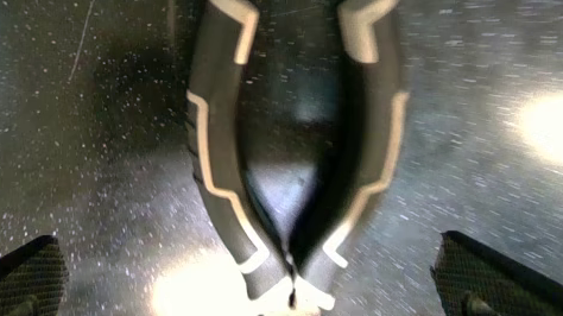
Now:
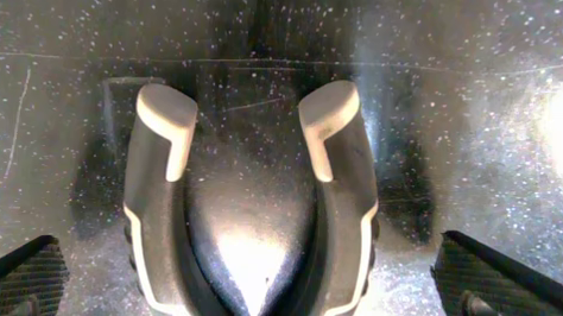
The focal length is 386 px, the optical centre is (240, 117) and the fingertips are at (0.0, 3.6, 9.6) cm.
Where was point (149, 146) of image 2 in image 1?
[221, 32]
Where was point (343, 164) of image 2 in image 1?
[383, 48]
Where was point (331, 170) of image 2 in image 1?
[376, 51]
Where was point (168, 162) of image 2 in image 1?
[237, 45]
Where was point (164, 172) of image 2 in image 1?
[233, 55]
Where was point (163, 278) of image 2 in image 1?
[223, 164]
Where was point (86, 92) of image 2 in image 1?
out of view
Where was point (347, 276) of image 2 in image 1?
[381, 155]
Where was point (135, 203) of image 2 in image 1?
[204, 87]
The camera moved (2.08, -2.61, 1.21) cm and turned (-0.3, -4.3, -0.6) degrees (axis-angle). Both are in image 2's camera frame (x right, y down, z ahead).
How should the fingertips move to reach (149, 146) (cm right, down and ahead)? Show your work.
In image 1: (221, 32)
Lens distortion: small
Without the rotation = (221, 32) rotated by (0.3, 4.3, 0.6) degrees = (251, 30)
Disparity in y = 30 − 146 = -116 px
Pixels from centre = 30 − 117 = -87 px
Depth = (focal length × move down − pixels from centre × move ahead) ÷ disparity = (386 × (-2.61) − (-87) × 1.21) ÷ (-116) = (-1007.46 − (-105.27)) ÷ (-116) = -902.19 ÷ (-116) = 7.8 cm
Right of the camera = (x − centre x) × depth ÷ focal length = (149 − 240) × 7.8 ÷ 386 = -1.8 cm
Down from the camera = (y − centre y) × depth ÷ focal length = (146 − 117) × 7.8 ÷ 386 = 0.6 cm
Offset = (right, down, depth) − fingertips = (-1.8, 0.6, 7.8) − (0.0, 3.6, 9.6) = (-1.8, -3.0, -1.8) cm
Between the fingers? no
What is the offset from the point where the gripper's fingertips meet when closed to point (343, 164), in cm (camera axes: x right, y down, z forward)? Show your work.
In image 1: (383, 48)
Lens distortion: small
Without the rotation = (383, 48) rotated by (0.3, 4.3, 0.6) degrees = (418, 45)
Disparity in y = 45 − 164 = -119 px
Pixels from centre = 45 − 117 = -72 px
Depth = (focal length × move down − pixels from centre × move ahead) ÷ disparity = (386 × (-2.61) − (-72) × 1.21) ÷ (-119) = (-1007.46 − (-87.12)) ÷ (-119) = -920.34 ÷ (-119) = 7.7 cm
Right of the camera = (x − centre x) × depth ÷ focal length = (343 − 240) × 7.7 ÷ 386 = 2.1 cm
Down from the camera = (y − centre y) × depth ÷ focal length = (164 − 117) × 7.7 ÷ 386 = 0.9 cm
Offset = (right, down, depth) − fingertips = (2.1, 0.9, 7.7) − (0.0, 3.6, 9.6) = (2.1, -2.7, -1.9) cm
Between the fingers? no
